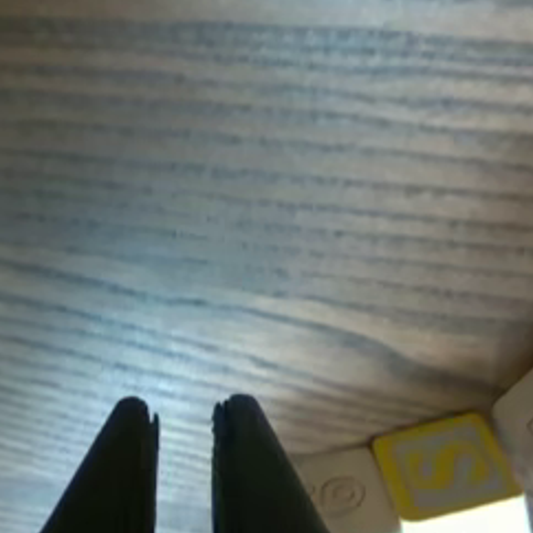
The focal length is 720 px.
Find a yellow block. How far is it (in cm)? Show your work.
Location: (443, 463)
Edge pixels: (389, 482), (501, 451)
Size in the image = √((501 − 389)² + (482 − 451)²) = 116 px
Real size ≈ 2.9 cm
Depth = focal length × real size ÷ size in the image = 720 × 2.9 ÷ 116 = 18.0 cm
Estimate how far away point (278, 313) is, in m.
0.180
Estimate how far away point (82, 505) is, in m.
0.066
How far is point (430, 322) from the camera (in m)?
0.181
